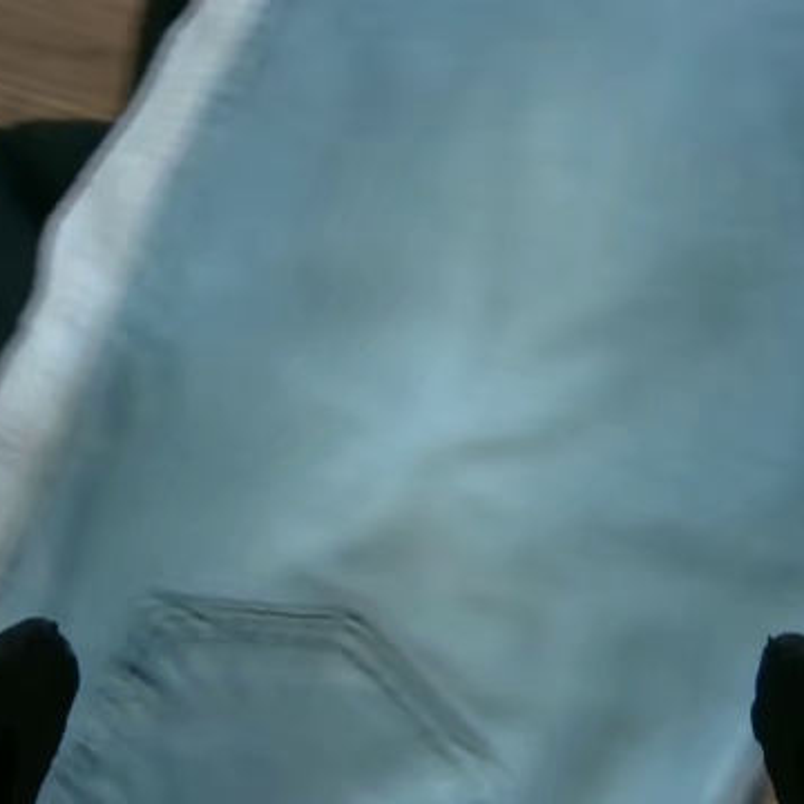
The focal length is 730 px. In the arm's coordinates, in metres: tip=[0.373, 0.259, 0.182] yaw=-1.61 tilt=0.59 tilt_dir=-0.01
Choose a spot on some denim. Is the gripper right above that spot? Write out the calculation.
Denim: at (441, 505)
Spot straight below the gripper: (418, 565)
Offset right in the image ≈ 0.007 m
Offset up in the image ≈ 0.019 m
Image right, in the arm's axes = (cos(yaw), sin(yaw)) = (cos(-1.61), sin(-1.61)) = (-0.039, -0.999)
Image up, in the arm's axes = (-sin(yaw), cos(yaw)) = (0.999, -0.039)
Move = offset right × image right + offset up × image up = 0.007 × (-0.039, -0.999) + 0.019 × (0.999, -0.039) = (0.019, -0.008) m
New position = tip + move = (0.373, 0.259) + (0.019, -0.008) = (0.392, 0.251) m
Length of the move = √(0.019² + (-0.008)²) = 0.021 m
Lined up (within 0.02 m)? 0.021 ≥ 0.02, so no
